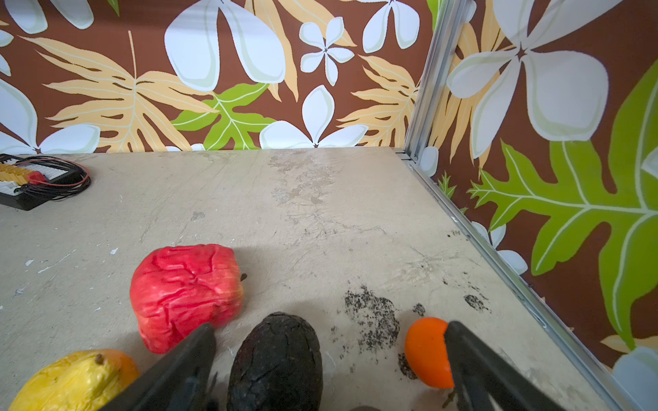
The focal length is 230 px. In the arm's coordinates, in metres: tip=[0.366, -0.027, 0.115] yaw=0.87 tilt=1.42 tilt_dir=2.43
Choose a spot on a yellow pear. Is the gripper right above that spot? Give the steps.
Yellow pear: pixel (71, 380)
Going straight down, the gripper lands at: (322, 395)
Gap right in the picture ≈ -0.129 m
Gap up in the picture ≈ -0.002 m
Picture right, in the arm's axes = (cos(yaw), sin(yaw)) = (cos(0.87), sin(0.87)) = (0.645, 0.764)
Picture up, in the arm's axes = (-sin(yaw), cos(yaw)) = (-0.764, 0.645)
Move = gap right × picture right + gap up × picture up = -0.129 × (0.645, 0.764) + (-0.002) × (-0.764, 0.645) = (-0.082, -0.100) m
New position = tip + move = (0.366, -0.027) + (-0.082, -0.100) = (0.284, -0.127) m
Length of the move = √((-0.082)² + (-0.100)²) = 0.129 m
Lined up (within 0.02 m)? 0.129 ≥ 0.02, so no
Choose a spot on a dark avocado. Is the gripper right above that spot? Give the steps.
Dark avocado: pixel (275, 363)
Going straight down, the gripper lands at: (322, 395)
Gap right in the picture ≈ -0.027 m
Gap up in the picture ≈ 0.009 m
Picture right, in the arm's axes = (cos(yaw), sin(yaw)) = (cos(0.87), sin(0.87)) = (0.645, 0.764)
Picture up, in the arm's axes = (-sin(yaw), cos(yaw)) = (-0.764, 0.645)
Move = gap right × picture right + gap up × picture up = -0.027 × (0.645, 0.764) + 0.009 × (-0.764, 0.645) = (-0.024, -0.015) m
New position = tip + move = (0.366, -0.027) + (-0.024, -0.015) = (0.342, -0.042) m
Length of the move = √((-0.024)² + (-0.015)²) = 0.028 m
Lined up (within 0.02 m)? 0.028 ≥ 0.02, so no
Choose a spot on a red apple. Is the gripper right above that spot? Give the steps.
Red apple: pixel (186, 291)
Going straight down, the gripper lands at: (322, 395)
Gap right in the picture ≈ -0.091 m
Gap up in the picture ≈ 0.043 m
Picture right, in the arm's axes = (cos(yaw), sin(yaw)) = (cos(0.87), sin(0.87)) = (0.645, 0.764)
Picture up, in the arm's axes = (-sin(yaw), cos(yaw)) = (-0.764, 0.645)
Move = gap right × picture right + gap up × picture up = -0.091 × (0.645, 0.764) + 0.043 × (-0.764, 0.645) = (-0.092, -0.042) m
New position = tip + move = (0.366, -0.027) + (-0.092, -0.042) = (0.274, -0.069) m
Length of the move = √((-0.092)² + (-0.042)²) = 0.101 m
Lined up (within 0.02 m)? 0.101 ≥ 0.02, so no
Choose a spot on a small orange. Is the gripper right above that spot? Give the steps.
Small orange: pixel (427, 351)
Going straight down, the gripper lands at: (322, 395)
Gap right in the picture ≈ 0.074 m
Gap up in the picture ≈ 0.028 m
Picture right, in the arm's axes = (cos(yaw), sin(yaw)) = (cos(0.87), sin(0.87)) = (0.645, 0.764)
Picture up, in the arm's axes = (-sin(yaw), cos(yaw)) = (-0.764, 0.645)
Move = gap right × picture right + gap up × picture up = 0.074 × (0.645, 0.764) + 0.028 × (-0.764, 0.645) = (0.026, 0.075) m
New position = tip + move = (0.366, -0.027) + (0.026, 0.075) = (0.392, 0.048) m
Length of the move = √(0.026² + 0.075²) = 0.079 m
Lined up (within 0.02 m)? 0.079 ≥ 0.02, so no
